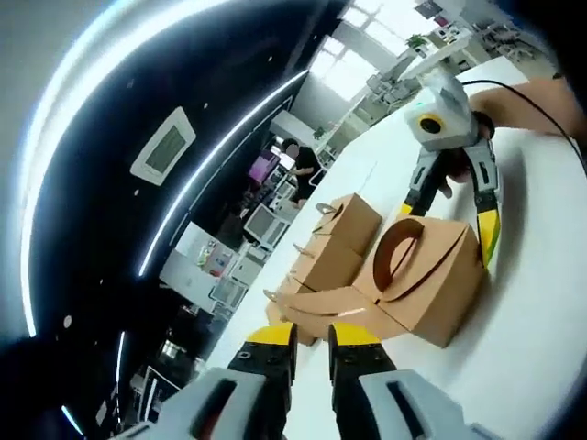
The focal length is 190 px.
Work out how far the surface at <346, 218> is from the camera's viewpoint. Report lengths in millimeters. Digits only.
345
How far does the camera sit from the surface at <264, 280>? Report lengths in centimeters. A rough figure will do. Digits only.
87
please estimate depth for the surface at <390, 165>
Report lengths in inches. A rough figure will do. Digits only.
19
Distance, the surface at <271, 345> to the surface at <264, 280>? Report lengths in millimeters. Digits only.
824
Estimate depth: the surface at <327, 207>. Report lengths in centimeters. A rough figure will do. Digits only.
37
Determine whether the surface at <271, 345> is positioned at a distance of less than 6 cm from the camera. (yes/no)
No.
